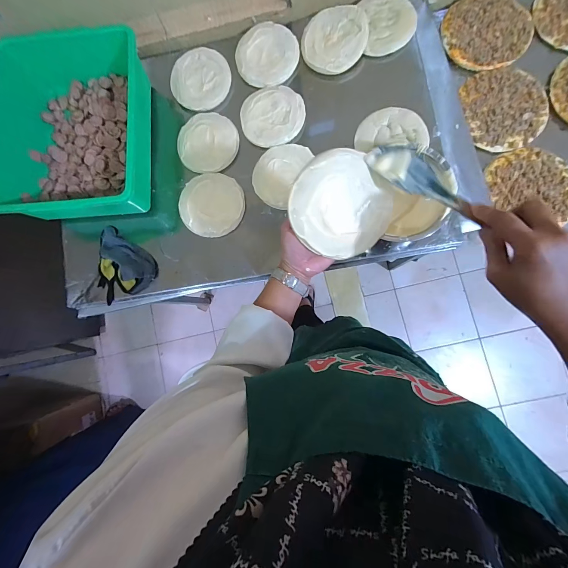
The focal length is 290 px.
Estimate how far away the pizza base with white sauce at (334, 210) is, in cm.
40.9
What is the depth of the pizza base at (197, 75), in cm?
71.0
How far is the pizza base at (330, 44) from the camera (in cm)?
66.0
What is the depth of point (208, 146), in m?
0.671
